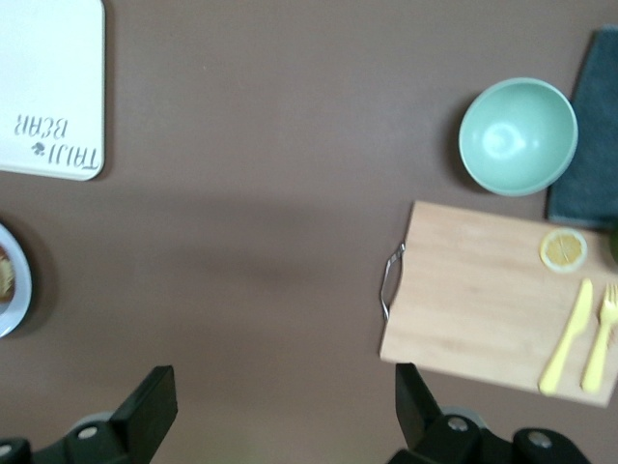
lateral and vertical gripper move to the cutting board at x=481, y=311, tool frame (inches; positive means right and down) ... +9.9, +3.5
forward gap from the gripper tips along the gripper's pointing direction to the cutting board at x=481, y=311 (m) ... 0.345
